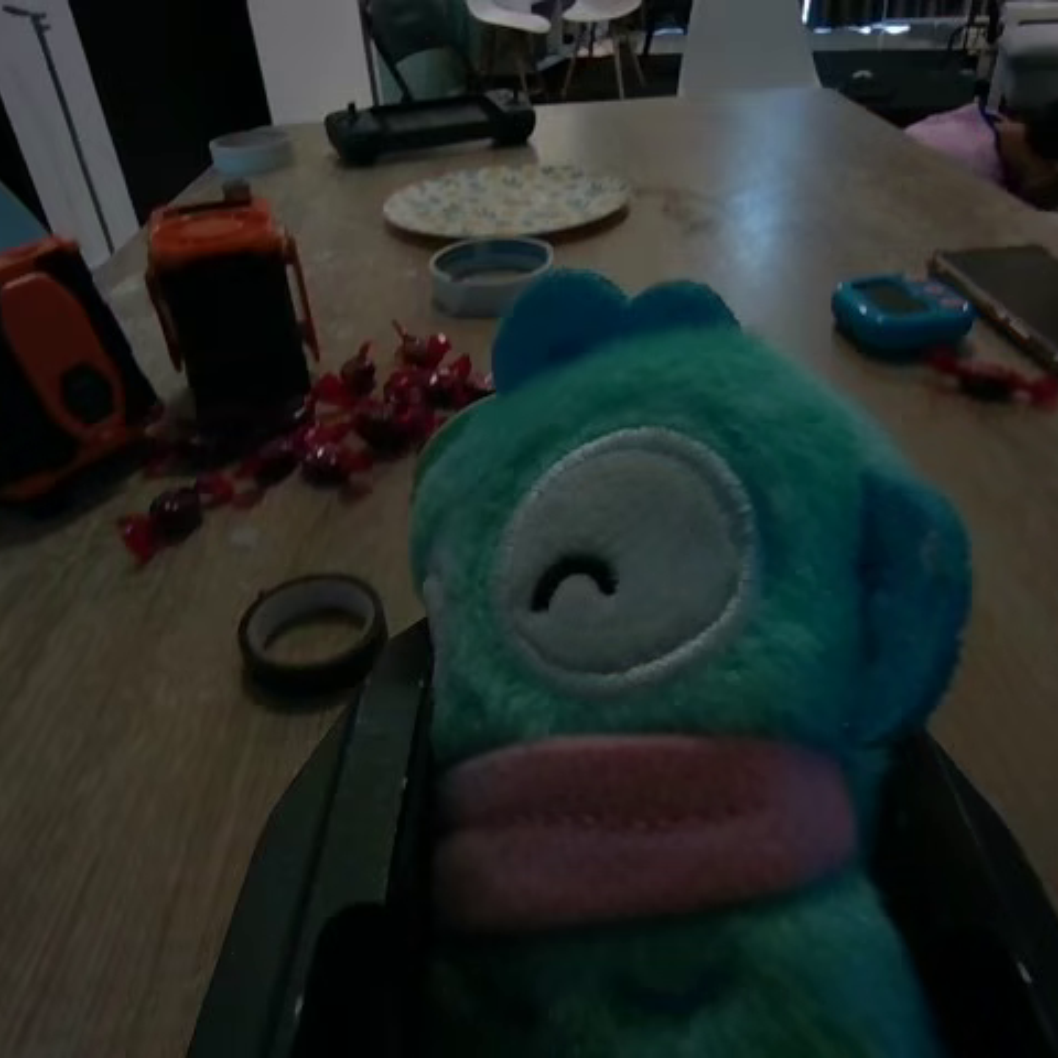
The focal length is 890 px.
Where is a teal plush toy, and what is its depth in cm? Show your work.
Location: (693, 583)
Opposite edges: (435, 664), (953, 664)
Size in the image = 953 - 435 = 518 px
Real size ≈ 4.6 cm
Depth = focal length × real size / size in the image = 890 × 4.6 / 518 = 7.9 cm
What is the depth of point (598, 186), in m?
0.709
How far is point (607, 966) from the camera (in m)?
0.068
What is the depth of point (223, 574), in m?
0.324
